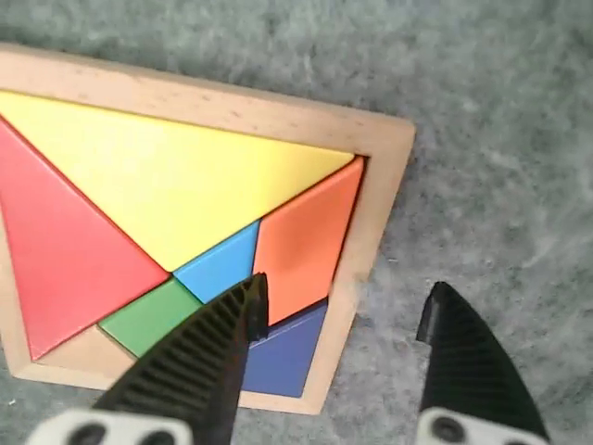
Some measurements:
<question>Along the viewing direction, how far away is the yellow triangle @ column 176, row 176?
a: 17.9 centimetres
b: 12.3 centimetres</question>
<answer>b</answer>
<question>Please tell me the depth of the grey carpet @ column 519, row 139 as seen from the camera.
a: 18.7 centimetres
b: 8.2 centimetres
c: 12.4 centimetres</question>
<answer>c</answer>
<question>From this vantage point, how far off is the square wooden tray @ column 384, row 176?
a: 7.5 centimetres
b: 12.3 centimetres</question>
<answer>b</answer>
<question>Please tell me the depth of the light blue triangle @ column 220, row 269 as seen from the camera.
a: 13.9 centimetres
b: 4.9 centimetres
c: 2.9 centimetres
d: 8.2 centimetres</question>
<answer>a</answer>
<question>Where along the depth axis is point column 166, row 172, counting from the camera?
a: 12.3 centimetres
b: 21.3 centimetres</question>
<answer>a</answer>
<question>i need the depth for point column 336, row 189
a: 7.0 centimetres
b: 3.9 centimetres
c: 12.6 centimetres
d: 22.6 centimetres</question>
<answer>c</answer>
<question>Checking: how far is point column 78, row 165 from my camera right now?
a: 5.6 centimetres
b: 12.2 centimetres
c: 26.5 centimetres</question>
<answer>b</answer>
